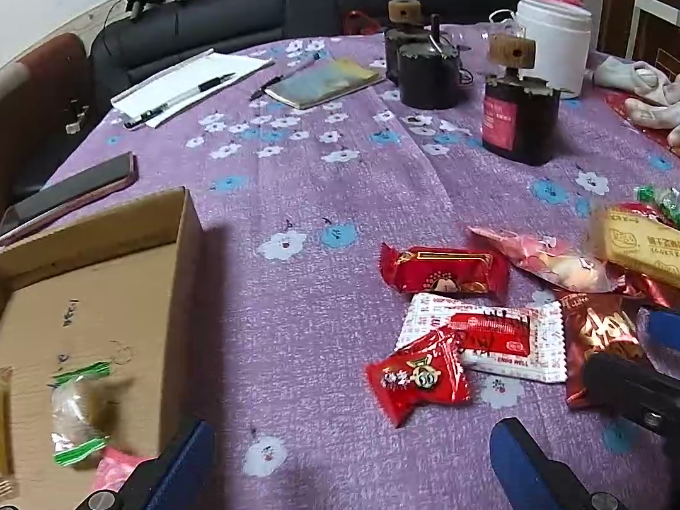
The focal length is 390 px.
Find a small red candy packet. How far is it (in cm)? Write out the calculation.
Location: (422, 372)
Edges: (373, 394), (459, 362)
Span in the image = √((459 − 373)² + (394 − 362)²) = 92 px
Real span ≈ 3.8 cm
Distance = focal length × real span ÷ span in the image = 390 × 3.8 ÷ 92 = 16.1 cm
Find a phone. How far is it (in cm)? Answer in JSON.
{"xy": [86, 186], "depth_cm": 28.8}
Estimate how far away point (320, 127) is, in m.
0.311
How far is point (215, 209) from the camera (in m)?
0.251
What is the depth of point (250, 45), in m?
1.073
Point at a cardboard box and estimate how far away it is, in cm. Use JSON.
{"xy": [104, 286], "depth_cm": 21.8}
